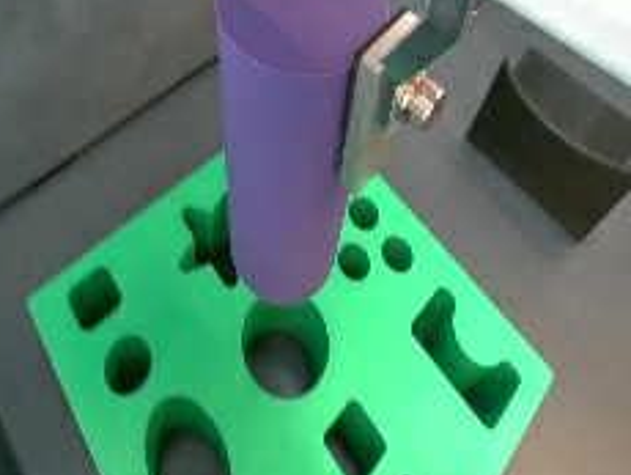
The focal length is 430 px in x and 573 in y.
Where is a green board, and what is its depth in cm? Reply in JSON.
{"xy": [423, 396], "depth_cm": 24.9}
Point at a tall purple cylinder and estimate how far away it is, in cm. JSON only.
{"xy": [292, 15], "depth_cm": 12.5}
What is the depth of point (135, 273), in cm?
27.0
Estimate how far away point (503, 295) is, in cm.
34.2
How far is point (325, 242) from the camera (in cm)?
17.2
